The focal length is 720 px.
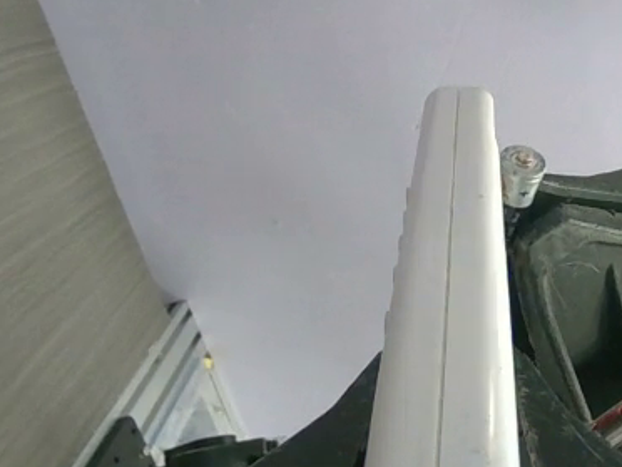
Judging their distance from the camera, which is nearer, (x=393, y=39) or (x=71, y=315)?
(x=71, y=315)

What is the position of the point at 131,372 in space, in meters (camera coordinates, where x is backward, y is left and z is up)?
(-0.720, 0.164, -0.132)

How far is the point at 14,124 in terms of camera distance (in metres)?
0.646

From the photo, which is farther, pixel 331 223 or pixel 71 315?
pixel 331 223

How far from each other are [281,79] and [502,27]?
0.230 meters

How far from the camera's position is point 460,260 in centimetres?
10.4

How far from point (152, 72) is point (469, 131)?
671mm

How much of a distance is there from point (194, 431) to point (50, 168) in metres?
0.312

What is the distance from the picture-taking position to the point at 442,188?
0.404 feet

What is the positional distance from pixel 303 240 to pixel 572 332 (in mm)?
637

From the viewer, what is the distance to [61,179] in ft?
2.272

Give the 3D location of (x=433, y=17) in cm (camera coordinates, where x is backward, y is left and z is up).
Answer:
(-72.2, -12.4, 21.5)

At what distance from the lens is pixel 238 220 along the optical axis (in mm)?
821

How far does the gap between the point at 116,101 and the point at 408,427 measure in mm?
755

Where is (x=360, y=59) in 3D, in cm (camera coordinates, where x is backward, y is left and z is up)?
(-74.5, -5.3, 17.6)

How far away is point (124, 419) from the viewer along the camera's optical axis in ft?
2.188

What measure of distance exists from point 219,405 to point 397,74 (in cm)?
43.9

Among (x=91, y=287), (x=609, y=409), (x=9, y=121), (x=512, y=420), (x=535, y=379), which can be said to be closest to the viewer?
(x=512, y=420)

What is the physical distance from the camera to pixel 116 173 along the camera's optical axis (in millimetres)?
815

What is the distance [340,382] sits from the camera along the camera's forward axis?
0.384ft

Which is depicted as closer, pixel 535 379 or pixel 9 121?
pixel 535 379

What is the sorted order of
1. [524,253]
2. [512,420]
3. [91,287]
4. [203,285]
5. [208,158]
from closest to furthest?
[512,420] → [524,253] → [91,287] → [208,158] → [203,285]

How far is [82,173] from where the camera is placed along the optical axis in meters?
0.733
